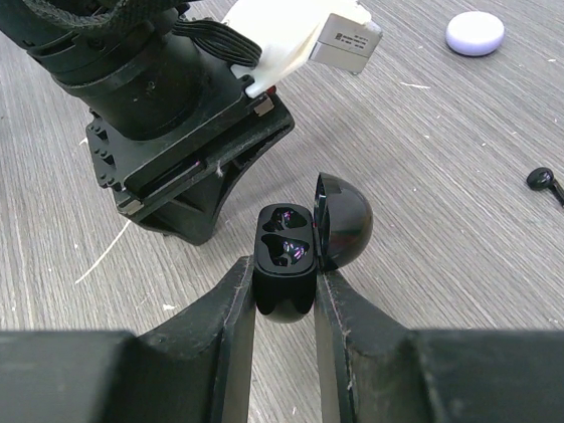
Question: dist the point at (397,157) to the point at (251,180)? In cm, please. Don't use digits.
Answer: eleven centimetres

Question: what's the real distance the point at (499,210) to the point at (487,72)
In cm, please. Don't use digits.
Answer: fifteen centimetres

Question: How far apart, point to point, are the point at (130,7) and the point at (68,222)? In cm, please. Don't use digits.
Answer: twenty-three centimetres

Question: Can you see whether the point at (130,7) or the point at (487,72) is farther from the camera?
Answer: the point at (487,72)

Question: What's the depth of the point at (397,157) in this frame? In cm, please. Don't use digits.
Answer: thirty centimetres

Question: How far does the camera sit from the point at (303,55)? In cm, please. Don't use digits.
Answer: eighteen centimetres

